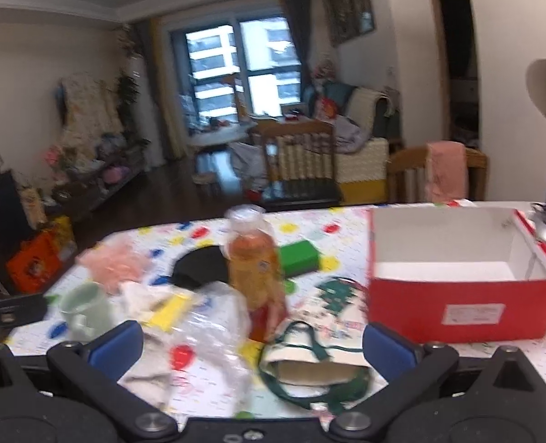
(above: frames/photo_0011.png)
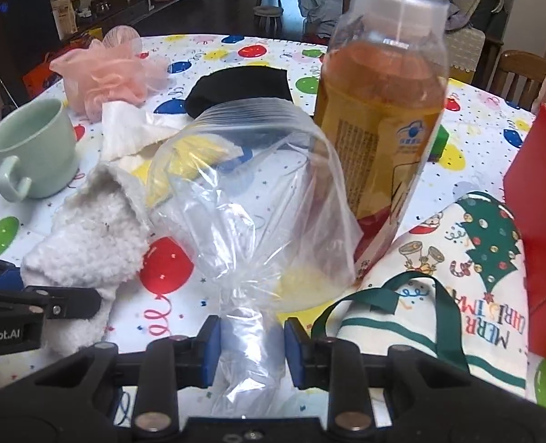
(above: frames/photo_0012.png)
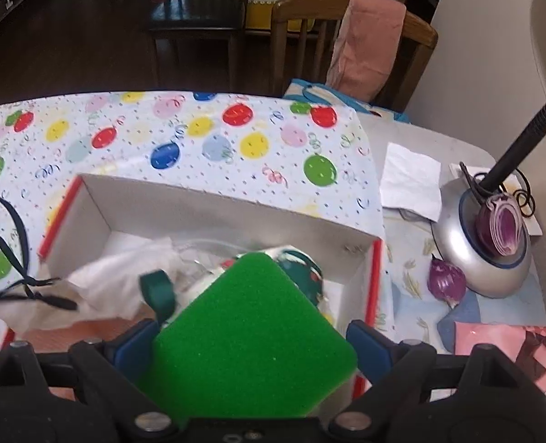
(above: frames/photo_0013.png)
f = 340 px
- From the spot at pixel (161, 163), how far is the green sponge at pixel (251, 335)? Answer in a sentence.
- The distance separating the spot at pixel (161, 163) and the green sponge at pixel (251, 335) is roughly 1.2 feet.
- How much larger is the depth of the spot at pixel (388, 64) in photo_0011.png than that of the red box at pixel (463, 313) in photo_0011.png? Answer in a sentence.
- Seen from the camera, the spot at pixel (388, 64) in photo_0011.png lies further off than the red box at pixel (463, 313) in photo_0011.png by about 5.7 feet.
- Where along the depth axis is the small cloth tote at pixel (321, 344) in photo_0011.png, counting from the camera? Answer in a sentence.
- From the lens, the small cloth tote at pixel (321, 344) in photo_0011.png is about 1.2 feet away.
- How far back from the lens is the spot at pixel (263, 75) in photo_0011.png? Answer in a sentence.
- As far as I can tell, the spot at pixel (263, 75) in photo_0011.png is 15.6 feet from the camera.
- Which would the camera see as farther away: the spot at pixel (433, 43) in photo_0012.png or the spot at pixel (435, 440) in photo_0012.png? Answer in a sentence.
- Depth comparison of the spot at pixel (433, 43) in photo_0012.png and the spot at pixel (435, 440) in photo_0012.png: the farther is the spot at pixel (433, 43) in photo_0012.png.
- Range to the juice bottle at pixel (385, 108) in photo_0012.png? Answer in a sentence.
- The camera is separated from the juice bottle at pixel (385, 108) in photo_0012.png by 0.4 feet.
